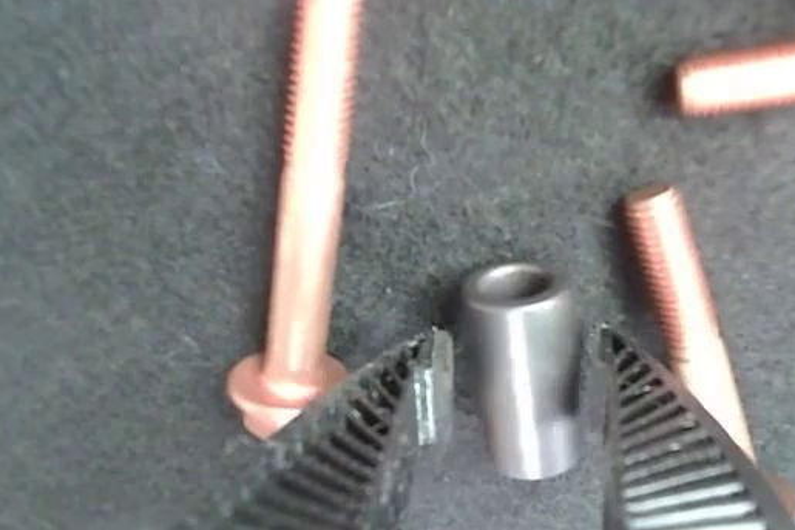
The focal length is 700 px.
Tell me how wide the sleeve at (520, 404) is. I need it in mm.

19 millimeters.

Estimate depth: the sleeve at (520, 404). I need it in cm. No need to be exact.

12 centimeters.

